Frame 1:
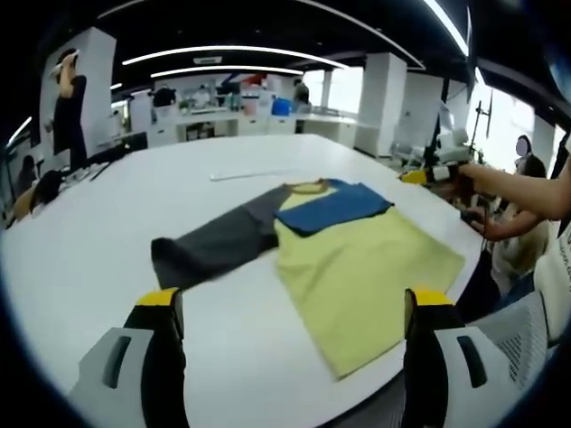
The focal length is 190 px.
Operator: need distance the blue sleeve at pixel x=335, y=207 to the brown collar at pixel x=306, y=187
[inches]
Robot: Straight-line distance, the blue sleeve at pixel x=335, y=207 to the brown collar at pixel x=306, y=187: 4.1 inches.
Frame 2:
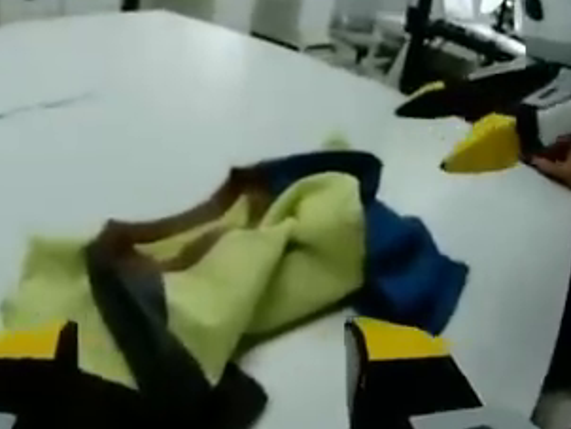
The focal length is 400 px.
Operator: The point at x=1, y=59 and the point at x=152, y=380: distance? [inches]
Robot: The direct distance between the point at x=1, y=59 and the point at x=152, y=380 works out to 26.5 inches.
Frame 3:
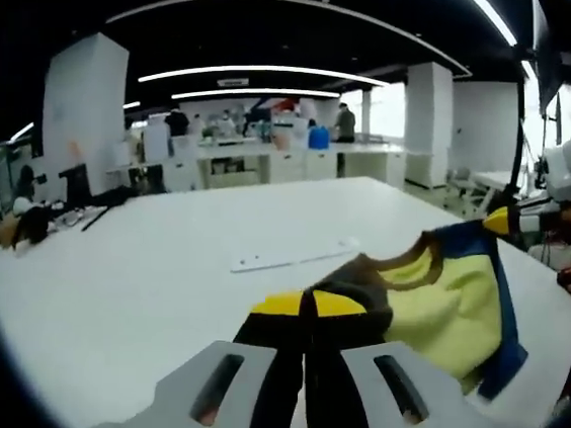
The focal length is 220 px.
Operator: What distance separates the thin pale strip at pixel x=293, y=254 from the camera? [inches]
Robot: The thin pale strip at pixel x=293, y=254 has a depth from the camera of 18.0 inches.
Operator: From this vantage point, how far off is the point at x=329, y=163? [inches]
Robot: Along the camera's viewing axis, the point at x=329, y=163 is 96.3 inches out.
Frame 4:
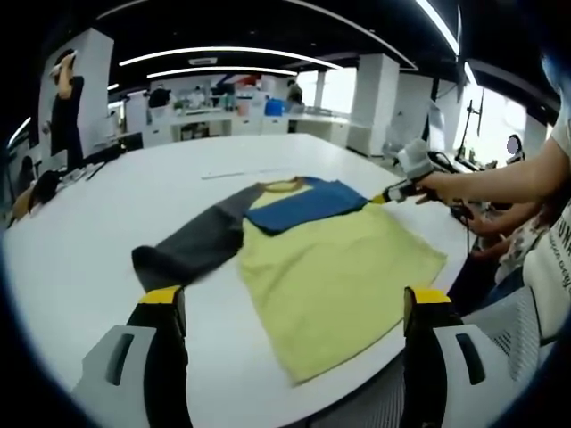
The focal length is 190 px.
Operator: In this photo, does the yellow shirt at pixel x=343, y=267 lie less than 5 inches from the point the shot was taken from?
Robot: No
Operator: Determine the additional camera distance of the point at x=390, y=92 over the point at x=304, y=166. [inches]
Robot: How much farther the point at x=390, y=92 is than the point at x=304, y=166 from the camera: 100.6 inches.
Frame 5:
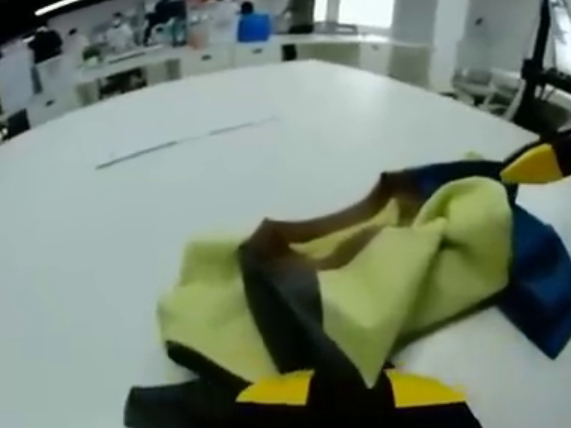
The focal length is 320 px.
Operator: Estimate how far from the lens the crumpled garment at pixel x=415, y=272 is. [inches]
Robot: Relative to the camera, the crumpled garment at pixel x=415, y=272 sits at a depth of 6.5 inches.
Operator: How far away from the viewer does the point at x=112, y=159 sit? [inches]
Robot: The point at x=112, y=159 lies at roughly 16.1 inches from the camera.
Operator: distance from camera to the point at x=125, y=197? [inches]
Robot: The distance from the camera to the point at x=125, y=197 is 12.5 inches.
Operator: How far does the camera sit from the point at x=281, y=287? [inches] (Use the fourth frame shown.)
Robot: The point at x=281, y=287 appears at a camera distance of 9.4 inches.
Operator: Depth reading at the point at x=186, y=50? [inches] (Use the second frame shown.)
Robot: The camera sees the point at x=186, y=50 at a depth of 28.4 inches.
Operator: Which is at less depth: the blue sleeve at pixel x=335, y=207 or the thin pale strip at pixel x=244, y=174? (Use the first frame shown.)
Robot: Comparing the blue sleeve at pixel x=335, y=207 and the thin pale strip at pixel x=244, y=174, the smaller distance from the camera belongs to the blue sleeve.
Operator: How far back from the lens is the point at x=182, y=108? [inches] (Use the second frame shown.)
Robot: The point at x=182, y=108 sits 18.8 inches from the camera.
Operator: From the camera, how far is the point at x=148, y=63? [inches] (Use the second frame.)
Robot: From the lens, the point at x=148, y=63 is about 24.3 inches away.
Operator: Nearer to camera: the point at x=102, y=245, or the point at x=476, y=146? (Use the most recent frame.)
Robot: When the point at x=102, y=245 and the point at x=476, y=146 are compared by distance to the camera, the closer is the point at x=102, y=245.
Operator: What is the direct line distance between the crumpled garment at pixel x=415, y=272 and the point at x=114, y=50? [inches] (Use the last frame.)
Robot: The straight-line distance between the crumpled garment at pixel x=415, y=272 and the point at x=114, y=50 is 240.6 inches.
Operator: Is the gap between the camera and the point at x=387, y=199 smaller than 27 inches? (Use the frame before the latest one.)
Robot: Yes
